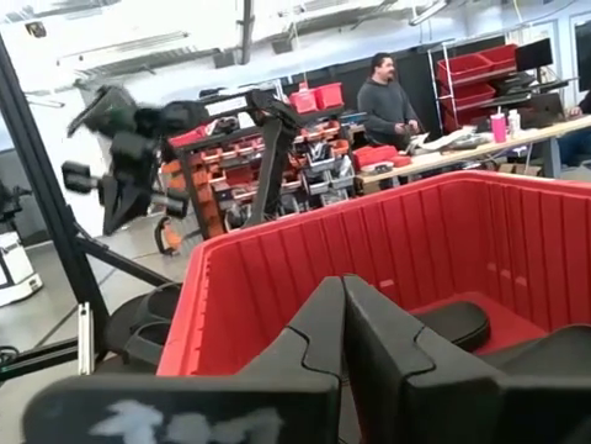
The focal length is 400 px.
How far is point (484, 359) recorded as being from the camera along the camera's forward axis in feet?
1.479

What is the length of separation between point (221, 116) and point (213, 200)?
1.859 m

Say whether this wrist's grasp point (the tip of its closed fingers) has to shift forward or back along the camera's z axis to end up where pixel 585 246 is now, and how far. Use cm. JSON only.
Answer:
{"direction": "forward", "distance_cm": 29.7}

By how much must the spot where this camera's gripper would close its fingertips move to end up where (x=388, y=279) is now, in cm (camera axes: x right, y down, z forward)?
(13.2, 7.0, 50.5)

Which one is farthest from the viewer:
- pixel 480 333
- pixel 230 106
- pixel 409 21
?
pixel 409 21

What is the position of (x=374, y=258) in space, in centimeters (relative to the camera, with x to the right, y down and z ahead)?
(12.1, 5.6, 60.5)

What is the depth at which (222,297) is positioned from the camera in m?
0.520

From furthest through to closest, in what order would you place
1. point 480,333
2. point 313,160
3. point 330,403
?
point 313,160 → point 480,333 → point 330,403

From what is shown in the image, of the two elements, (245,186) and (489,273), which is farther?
(245,186)

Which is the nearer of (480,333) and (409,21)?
(480,333)

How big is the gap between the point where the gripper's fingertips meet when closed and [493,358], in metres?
0.414

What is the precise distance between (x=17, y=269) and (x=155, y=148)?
4277mm

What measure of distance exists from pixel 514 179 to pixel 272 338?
0.402 metres

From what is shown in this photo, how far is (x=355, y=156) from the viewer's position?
8.167ft

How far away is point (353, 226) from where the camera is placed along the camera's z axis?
0.591m

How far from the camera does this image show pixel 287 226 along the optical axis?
1.898ft

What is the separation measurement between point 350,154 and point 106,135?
188.5cm

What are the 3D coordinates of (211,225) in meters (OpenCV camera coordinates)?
(-0.566, 0.022, 2.680)

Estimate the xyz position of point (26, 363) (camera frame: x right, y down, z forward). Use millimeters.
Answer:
(-530, 278, 780)

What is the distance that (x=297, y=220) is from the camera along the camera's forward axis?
0.581 m

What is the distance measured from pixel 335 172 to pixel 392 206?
69.29 inches

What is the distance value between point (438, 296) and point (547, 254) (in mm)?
198

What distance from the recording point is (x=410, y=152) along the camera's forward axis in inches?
105.62

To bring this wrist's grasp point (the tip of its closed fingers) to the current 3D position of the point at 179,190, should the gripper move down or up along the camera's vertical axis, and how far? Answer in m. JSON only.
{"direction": "up", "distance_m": 0.068}

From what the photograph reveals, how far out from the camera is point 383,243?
1.976ft

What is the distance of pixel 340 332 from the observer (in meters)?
0.071

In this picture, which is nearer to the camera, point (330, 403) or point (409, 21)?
point (330, 403)
